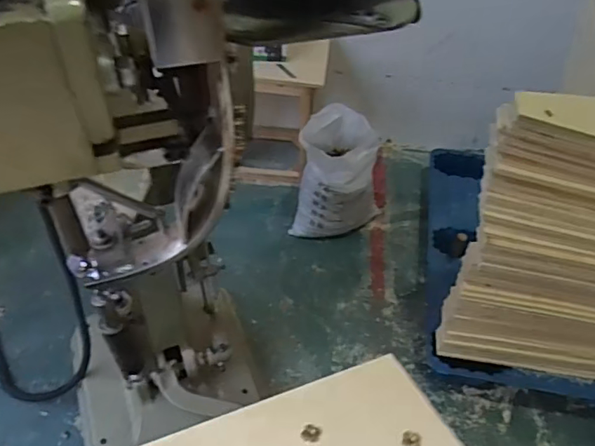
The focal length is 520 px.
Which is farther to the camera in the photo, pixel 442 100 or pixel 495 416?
pixel 442 100

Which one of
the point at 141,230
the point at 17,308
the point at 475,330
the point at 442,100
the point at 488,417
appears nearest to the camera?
the point at 141,230

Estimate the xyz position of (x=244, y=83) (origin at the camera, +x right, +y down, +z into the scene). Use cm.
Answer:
(-8.6, -23.0, 86.2)

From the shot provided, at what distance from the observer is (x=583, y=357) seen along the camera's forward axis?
135.5 cm

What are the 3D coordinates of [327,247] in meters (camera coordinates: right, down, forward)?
(0.108, 0.089, 1.871)

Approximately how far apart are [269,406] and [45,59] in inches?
13.12

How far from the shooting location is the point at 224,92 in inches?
15.74

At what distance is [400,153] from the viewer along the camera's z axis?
220.3 cm

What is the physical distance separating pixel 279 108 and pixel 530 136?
1.306m

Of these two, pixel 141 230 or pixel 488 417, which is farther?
pixel 488 417

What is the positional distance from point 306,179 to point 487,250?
76.4cm

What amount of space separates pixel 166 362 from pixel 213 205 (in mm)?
974

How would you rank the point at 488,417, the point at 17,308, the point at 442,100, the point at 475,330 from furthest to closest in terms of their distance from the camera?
the point at 442,100
the point at 17,308
the point at 488,417
the point at 475,330

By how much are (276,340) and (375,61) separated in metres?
1.209

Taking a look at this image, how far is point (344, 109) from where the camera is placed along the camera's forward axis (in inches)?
68.98

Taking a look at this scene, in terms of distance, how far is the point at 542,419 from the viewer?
146.0cm

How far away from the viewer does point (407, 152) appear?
2.219m

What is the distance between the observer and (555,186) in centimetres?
102.2

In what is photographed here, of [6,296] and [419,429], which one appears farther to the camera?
[6,296]

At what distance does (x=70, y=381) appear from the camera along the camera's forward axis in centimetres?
146.8

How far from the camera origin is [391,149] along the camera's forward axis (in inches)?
87.59

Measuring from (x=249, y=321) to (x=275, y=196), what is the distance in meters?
0.552

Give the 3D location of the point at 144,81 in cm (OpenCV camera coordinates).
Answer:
(-11.6, -10.8, 40.4)
